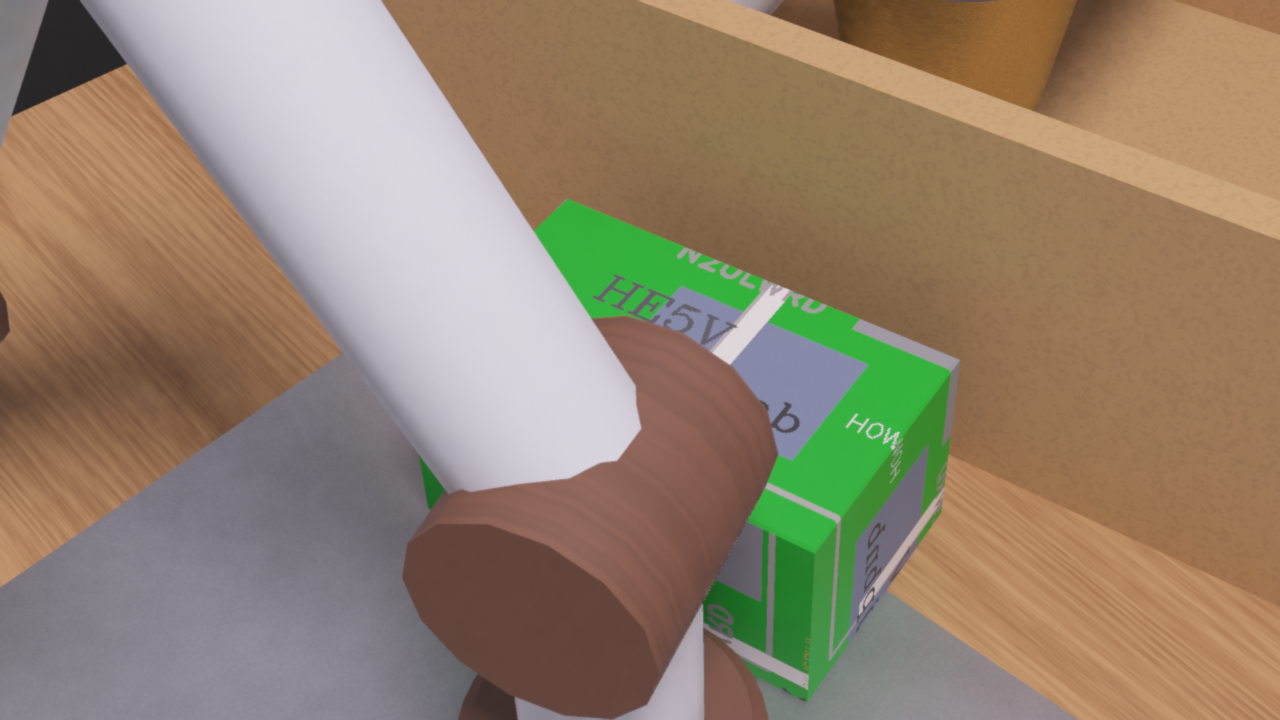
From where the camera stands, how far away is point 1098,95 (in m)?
0.664

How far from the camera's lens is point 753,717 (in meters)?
0.446

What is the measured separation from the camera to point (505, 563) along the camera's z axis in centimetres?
36.1

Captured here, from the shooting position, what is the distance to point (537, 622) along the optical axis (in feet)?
1.216

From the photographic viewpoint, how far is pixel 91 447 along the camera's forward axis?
56.3 cm

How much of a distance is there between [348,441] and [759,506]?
158 mm

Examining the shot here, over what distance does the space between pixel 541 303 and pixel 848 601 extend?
167mm

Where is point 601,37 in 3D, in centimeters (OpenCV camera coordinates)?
(-1.1, -9.1, 52.8)

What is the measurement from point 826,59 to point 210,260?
238mm

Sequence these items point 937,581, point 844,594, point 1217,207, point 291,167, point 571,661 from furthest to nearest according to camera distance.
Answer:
point 937,581, point 844,594, point 1217,207, point 571,661, point 291,167

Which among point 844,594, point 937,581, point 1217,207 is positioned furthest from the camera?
point 937,581

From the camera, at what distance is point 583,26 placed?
1.738 feet

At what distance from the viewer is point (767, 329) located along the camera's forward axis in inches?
19.62

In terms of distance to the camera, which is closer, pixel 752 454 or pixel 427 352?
pixel 427 352

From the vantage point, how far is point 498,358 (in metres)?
0.350

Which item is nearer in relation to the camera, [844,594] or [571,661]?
[571,661]

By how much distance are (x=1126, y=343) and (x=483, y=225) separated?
0.206 metres

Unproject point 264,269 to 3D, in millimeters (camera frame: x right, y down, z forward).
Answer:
(-124, -30, 618)

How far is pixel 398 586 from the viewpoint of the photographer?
0.521 m

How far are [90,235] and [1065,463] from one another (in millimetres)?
332

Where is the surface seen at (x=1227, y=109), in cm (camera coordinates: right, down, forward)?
(20.6, -8.8, 65.6)

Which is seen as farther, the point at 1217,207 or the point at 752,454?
the point at 1217,207
